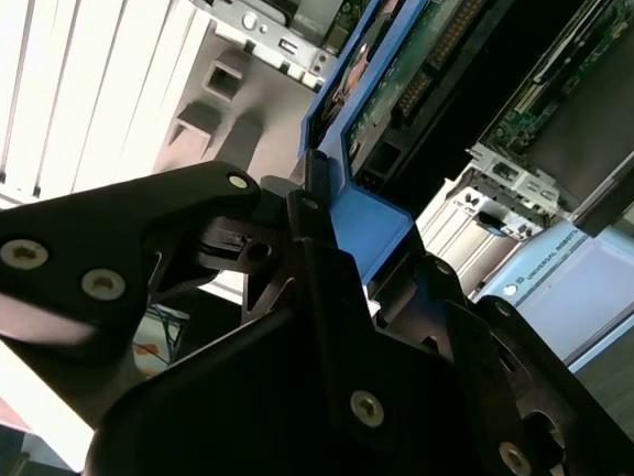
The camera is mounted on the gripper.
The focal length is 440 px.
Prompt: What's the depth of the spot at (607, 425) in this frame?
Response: 3.7 in

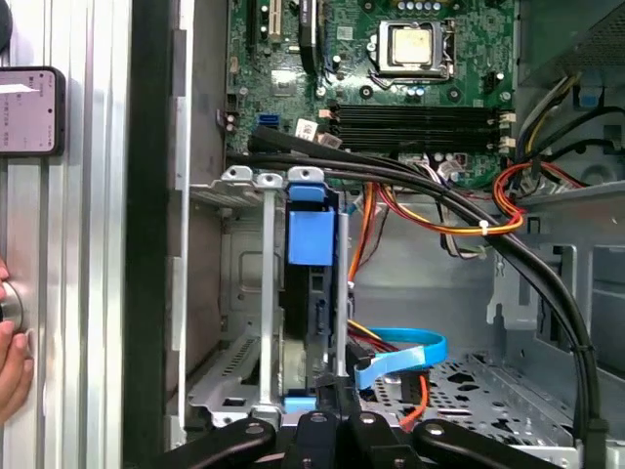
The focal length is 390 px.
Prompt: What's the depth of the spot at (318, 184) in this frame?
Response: 7.5 in

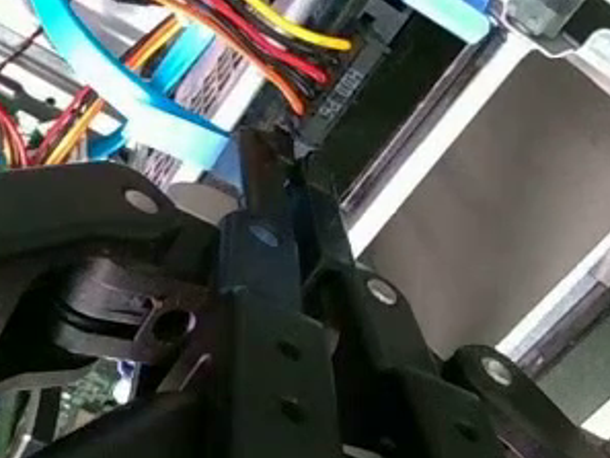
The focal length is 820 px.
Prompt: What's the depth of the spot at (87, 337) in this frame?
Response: 4.2 in

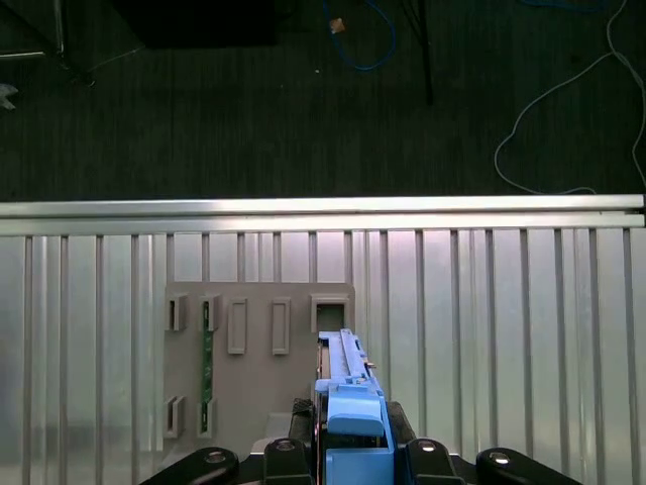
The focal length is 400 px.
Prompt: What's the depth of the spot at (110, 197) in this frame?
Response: 49.5 in

